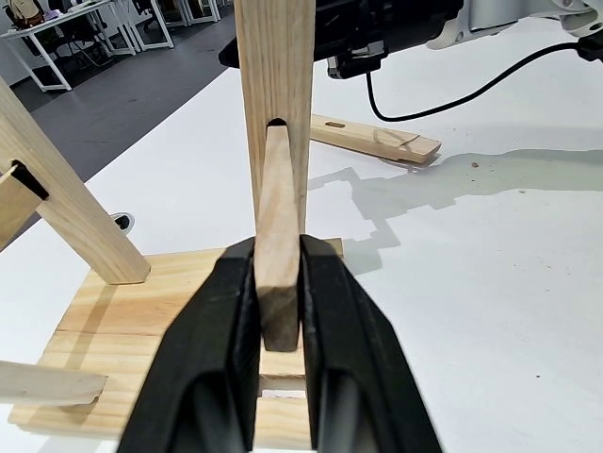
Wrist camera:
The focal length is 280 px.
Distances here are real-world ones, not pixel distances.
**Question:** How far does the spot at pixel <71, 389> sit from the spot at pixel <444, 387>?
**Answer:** Somewhere around 23.5 cm.

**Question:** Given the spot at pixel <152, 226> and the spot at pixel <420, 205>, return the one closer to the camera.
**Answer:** The spot at pixel <420, 205> is closer.

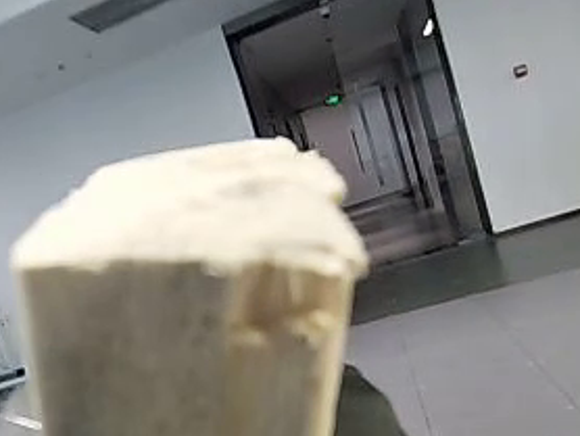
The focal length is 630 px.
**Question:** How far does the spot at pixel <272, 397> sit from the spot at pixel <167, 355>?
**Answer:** Somewhere around 1.0 cm.

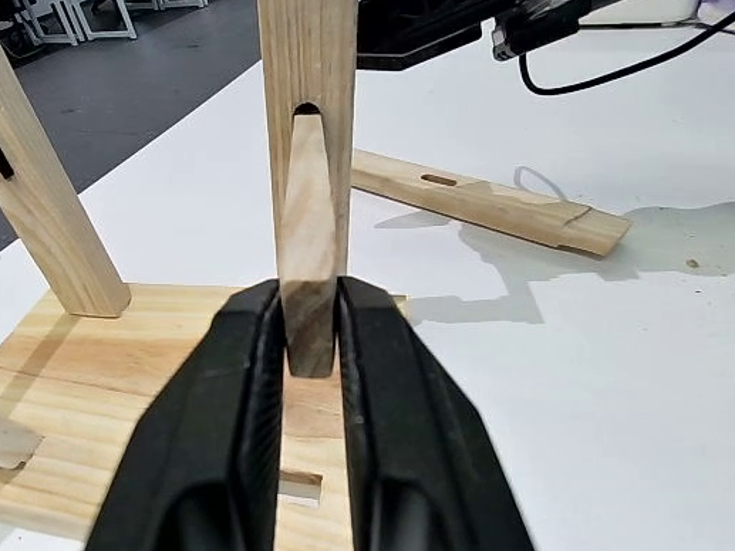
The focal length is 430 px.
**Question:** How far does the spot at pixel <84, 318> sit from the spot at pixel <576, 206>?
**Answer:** Somewhere around 34.7 cm.

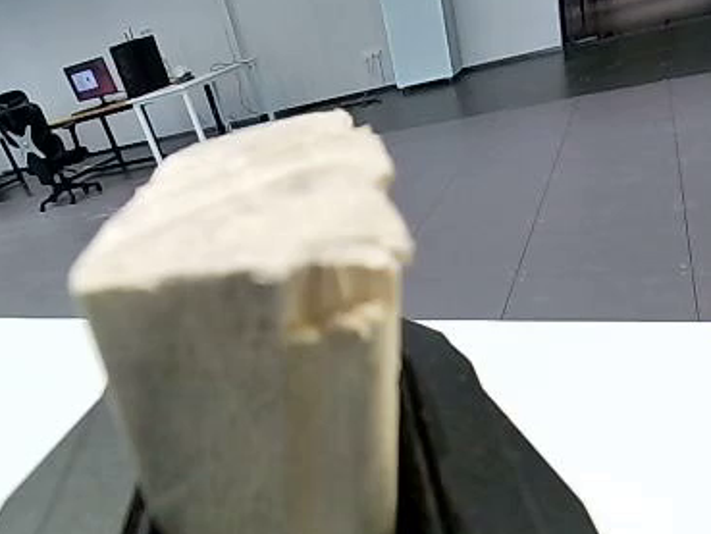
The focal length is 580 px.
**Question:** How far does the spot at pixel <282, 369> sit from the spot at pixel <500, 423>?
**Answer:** Somewhere around 2.8 cm.

